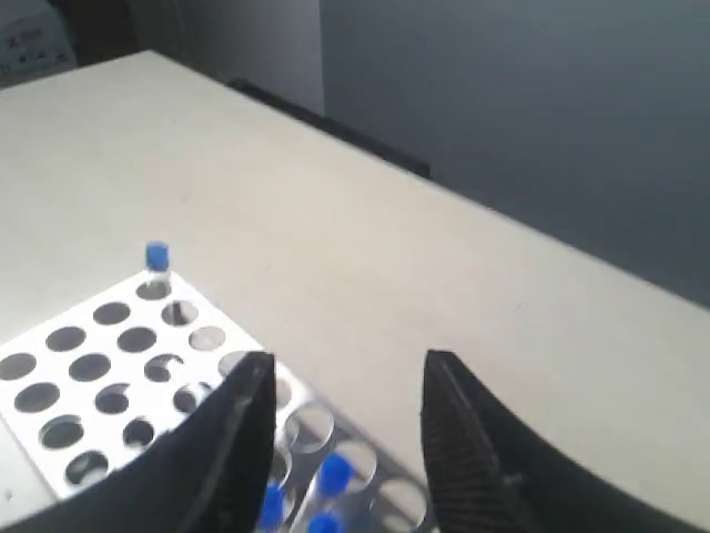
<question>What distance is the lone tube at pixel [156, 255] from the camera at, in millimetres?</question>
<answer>Its depth is about 293 mm.</answer>
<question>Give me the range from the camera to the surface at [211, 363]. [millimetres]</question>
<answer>Maybe 277 mm.</answer>
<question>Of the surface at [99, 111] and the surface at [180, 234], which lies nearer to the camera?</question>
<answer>The surface at [180, 234] is in front.</answer>
